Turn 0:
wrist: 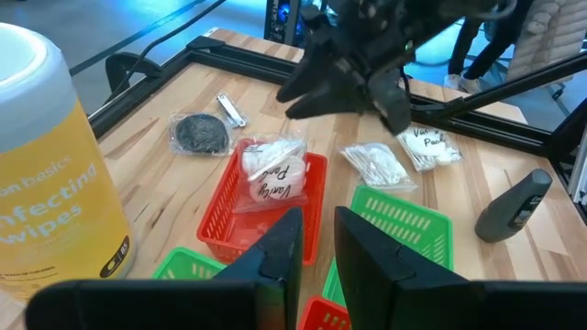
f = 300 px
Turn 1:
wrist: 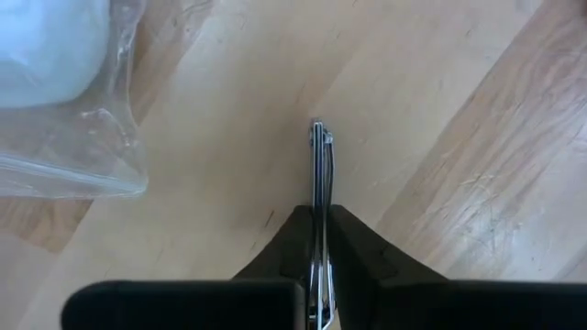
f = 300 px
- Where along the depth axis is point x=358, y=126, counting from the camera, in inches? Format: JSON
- {"answer_in": 4.0}
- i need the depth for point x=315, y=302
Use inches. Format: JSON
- {"answer_in": 4.2}
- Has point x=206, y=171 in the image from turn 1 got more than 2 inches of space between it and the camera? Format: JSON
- {"answer": true}
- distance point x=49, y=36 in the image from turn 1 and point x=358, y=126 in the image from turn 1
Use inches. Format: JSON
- {"answer_in": 3.7}
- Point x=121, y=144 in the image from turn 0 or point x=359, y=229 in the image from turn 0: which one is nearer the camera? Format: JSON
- {"answer": "point x=359, y=229 in the image from turn 0"}
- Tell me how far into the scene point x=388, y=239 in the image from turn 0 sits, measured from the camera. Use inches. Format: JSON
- {"answer_in": 3.1}
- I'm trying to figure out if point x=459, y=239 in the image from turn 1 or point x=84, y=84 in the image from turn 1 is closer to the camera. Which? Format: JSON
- {"answer": "point x=84, y=84 in the image from turn 1"}
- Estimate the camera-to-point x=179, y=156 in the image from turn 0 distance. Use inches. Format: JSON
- {"answer_in": 16.5}
